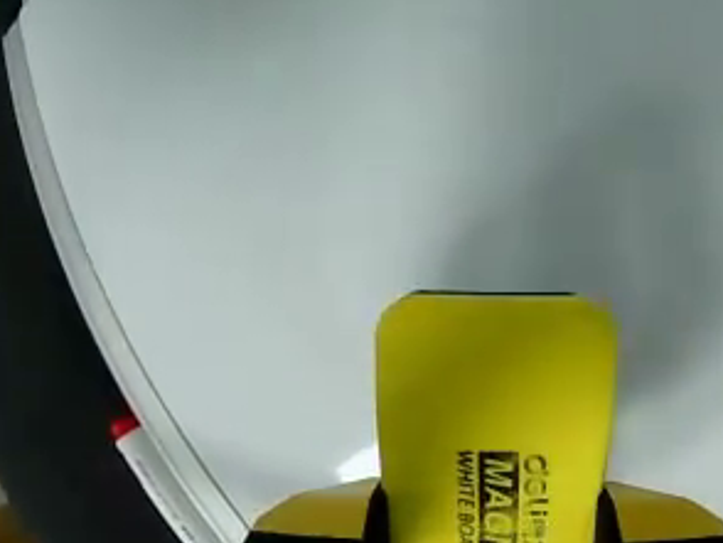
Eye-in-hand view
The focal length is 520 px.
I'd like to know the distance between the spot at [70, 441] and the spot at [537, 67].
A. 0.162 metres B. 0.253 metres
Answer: B
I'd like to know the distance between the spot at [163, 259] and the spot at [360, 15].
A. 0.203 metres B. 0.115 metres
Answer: B
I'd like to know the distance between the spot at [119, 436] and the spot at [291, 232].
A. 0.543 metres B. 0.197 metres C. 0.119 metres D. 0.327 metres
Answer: C
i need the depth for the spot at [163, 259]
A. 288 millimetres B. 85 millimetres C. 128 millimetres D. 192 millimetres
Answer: D
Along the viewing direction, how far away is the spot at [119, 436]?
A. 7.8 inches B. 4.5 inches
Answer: A
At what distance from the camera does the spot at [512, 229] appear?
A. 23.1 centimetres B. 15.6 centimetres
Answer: B
